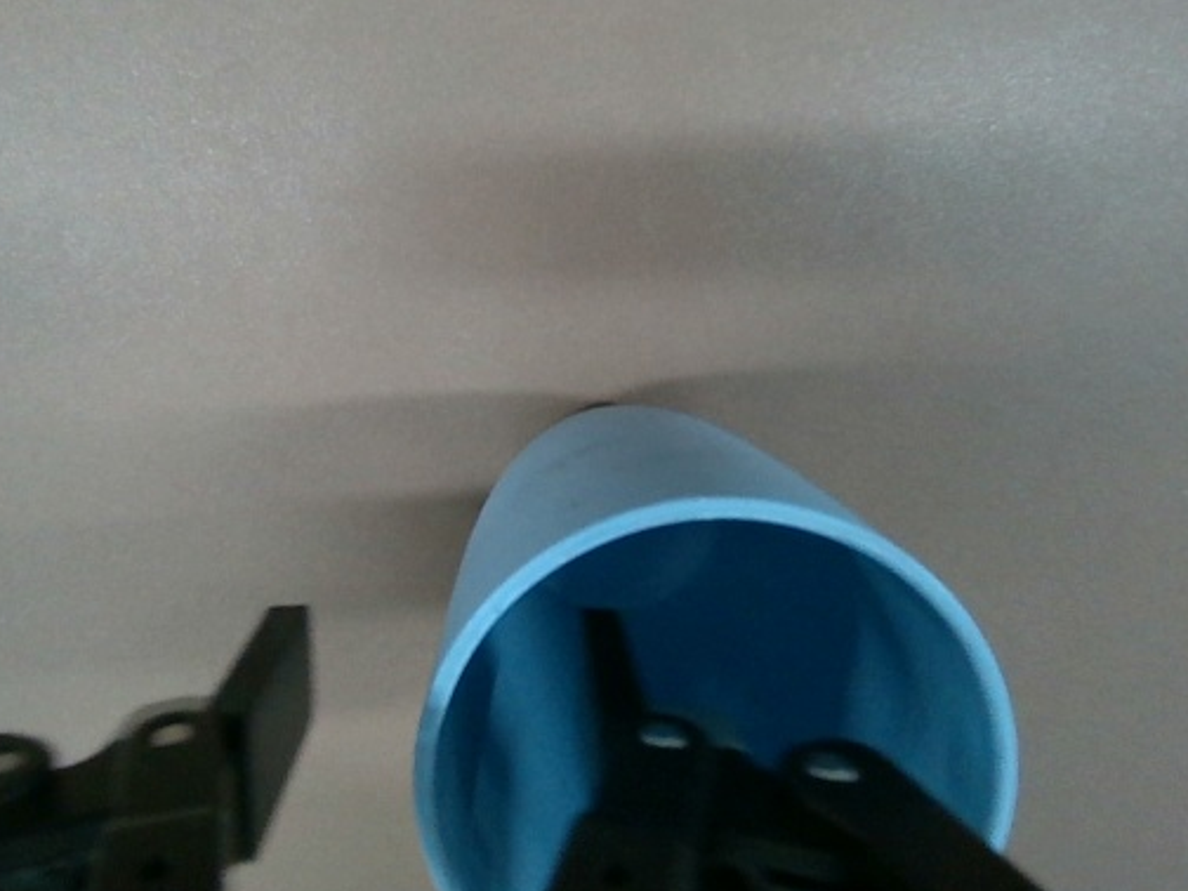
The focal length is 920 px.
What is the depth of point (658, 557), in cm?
20.2
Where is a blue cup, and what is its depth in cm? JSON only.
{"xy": [786, 630], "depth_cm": 17.0}
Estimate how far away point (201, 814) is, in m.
0.100
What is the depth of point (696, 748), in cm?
11.4
